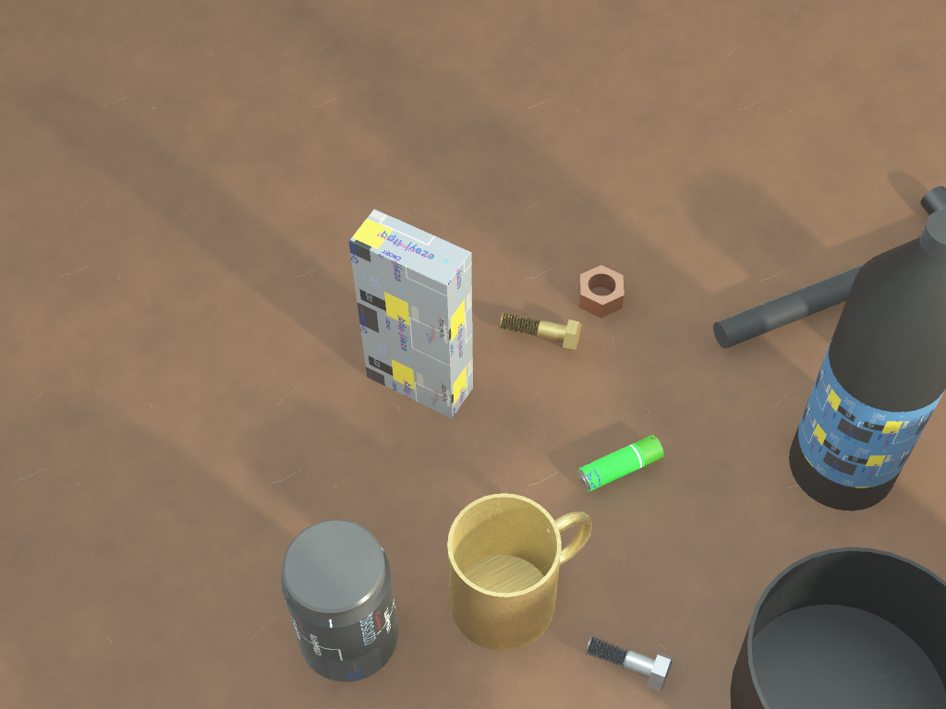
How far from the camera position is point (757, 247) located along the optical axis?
49.06 inches

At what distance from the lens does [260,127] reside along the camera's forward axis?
4.377 feet

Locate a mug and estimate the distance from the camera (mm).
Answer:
(508,562), 1068 mm

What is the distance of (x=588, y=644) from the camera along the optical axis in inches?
39.87

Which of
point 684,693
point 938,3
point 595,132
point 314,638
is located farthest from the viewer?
point 938,3

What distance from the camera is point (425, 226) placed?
1263mm

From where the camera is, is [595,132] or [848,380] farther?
[595,132]

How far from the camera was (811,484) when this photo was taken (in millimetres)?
1089

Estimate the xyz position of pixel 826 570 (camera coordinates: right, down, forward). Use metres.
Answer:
(0.262, 0.160, 0.996)

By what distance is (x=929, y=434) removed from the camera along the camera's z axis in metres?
1.14

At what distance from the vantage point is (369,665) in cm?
99.7

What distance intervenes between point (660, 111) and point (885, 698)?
61.6 cm

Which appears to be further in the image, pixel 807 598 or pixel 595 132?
pixel 595 132

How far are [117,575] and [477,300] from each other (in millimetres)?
392

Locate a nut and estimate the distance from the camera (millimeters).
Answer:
(603,281), 1214 millimeters

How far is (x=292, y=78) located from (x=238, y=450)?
435 millimetres

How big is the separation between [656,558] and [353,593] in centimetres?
27.7

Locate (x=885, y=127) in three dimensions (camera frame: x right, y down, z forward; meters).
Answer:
(0.408, -0.224, 1.328)

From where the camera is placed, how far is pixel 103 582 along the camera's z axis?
1.06m
